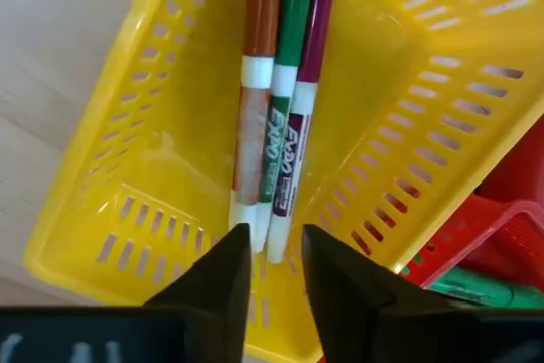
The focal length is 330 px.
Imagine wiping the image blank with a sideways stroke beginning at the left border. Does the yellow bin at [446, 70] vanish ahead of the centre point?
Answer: no
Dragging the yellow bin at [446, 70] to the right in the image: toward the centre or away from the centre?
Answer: away from the centre
